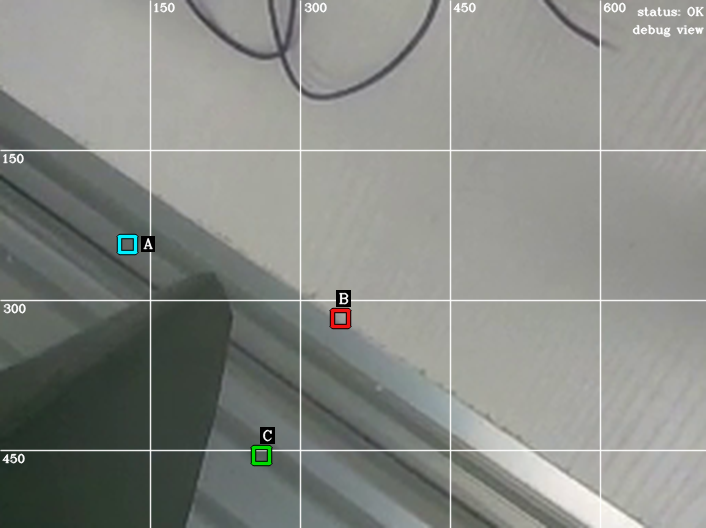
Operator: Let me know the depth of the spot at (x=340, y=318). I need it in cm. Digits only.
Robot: 35.6
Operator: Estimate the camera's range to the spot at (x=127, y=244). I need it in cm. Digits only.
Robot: 39.1
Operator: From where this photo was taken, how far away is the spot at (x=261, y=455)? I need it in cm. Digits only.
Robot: 37.3
